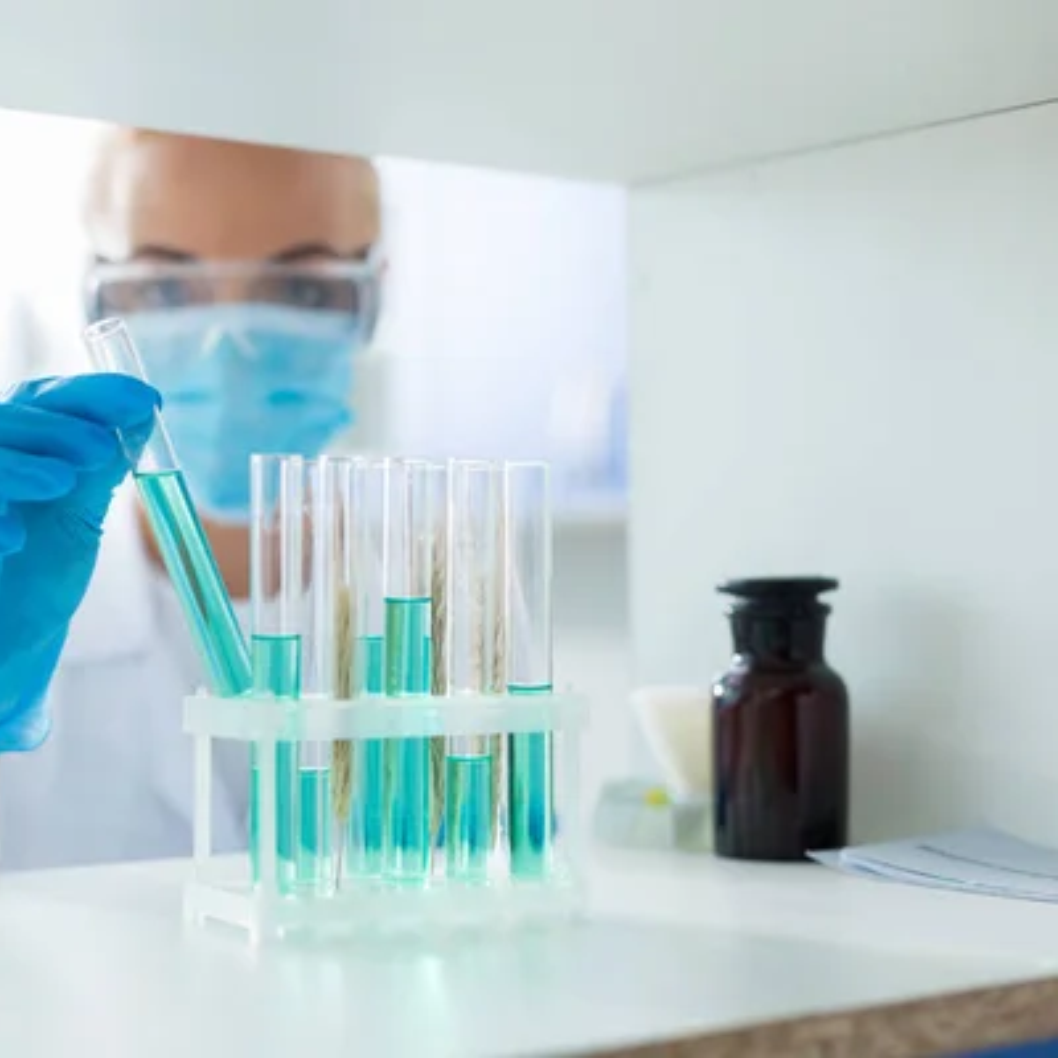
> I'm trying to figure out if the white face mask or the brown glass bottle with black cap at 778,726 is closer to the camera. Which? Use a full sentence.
For the white face mask versus the brown glass bottle with black cap at 778,726, closer to the camera is the brown glass bottle with black cap.
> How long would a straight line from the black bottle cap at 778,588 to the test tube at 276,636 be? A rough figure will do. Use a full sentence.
A straight line from the black bottle cap at 778,588 to the test tube at 276,636 would be 25 cm long.
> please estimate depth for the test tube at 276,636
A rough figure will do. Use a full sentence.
Relative to the camera, the test tube at 276,636 sits at a depth of 93 cm.
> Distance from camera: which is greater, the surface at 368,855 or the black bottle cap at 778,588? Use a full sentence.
Between the surface at 368,855 and the black bottle cap at 778,588, the object deeper in the scene is the black bottle cap at 778,588.
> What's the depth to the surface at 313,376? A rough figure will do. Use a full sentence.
From where the picture was taken, the surface at 313,376 is about 152 cm away.
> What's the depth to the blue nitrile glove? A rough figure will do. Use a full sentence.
Measured from the camera, the blue nitrile glove is 95 cm away.
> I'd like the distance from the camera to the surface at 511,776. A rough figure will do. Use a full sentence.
Seen from the camera, the surface at 511,776 lies at a depth of 95 cm.
